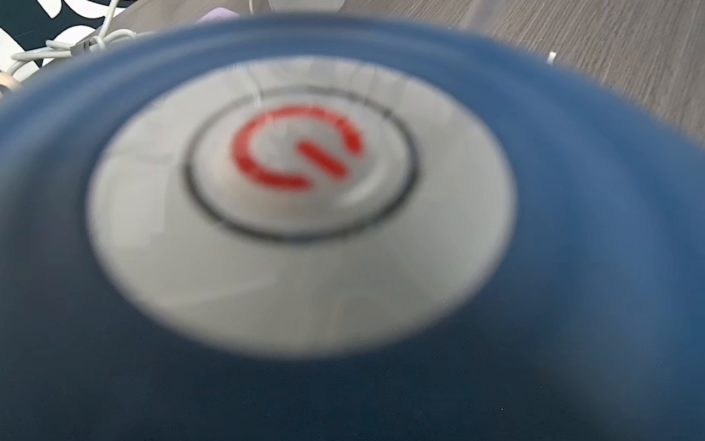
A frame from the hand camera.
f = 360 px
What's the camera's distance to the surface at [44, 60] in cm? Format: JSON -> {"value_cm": 43.0}
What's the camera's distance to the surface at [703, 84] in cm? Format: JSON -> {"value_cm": 26.2}
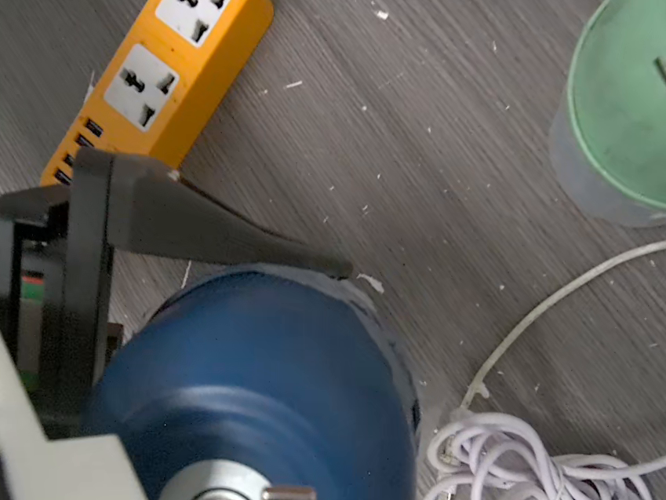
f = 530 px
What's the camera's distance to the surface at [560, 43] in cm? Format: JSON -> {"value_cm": 28.8}
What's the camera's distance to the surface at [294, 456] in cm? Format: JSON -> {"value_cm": 10.2}
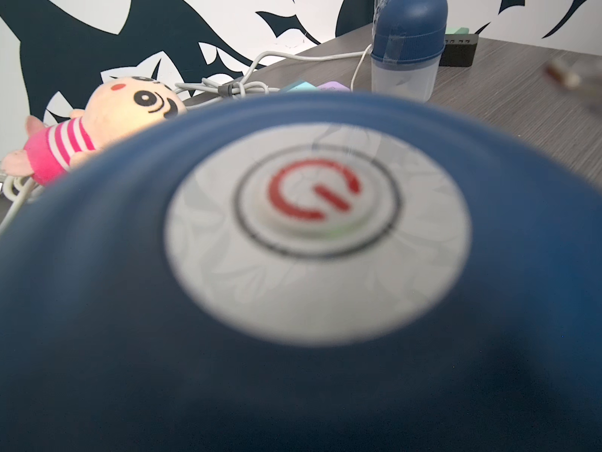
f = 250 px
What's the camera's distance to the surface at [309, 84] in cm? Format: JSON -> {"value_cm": 43.7}
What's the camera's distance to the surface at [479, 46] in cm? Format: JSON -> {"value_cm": 43.3}
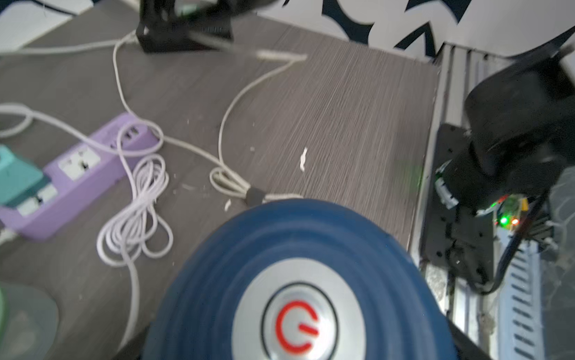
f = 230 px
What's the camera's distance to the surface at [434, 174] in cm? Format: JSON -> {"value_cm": 29.3}
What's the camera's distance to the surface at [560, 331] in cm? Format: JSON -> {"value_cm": 21.8}
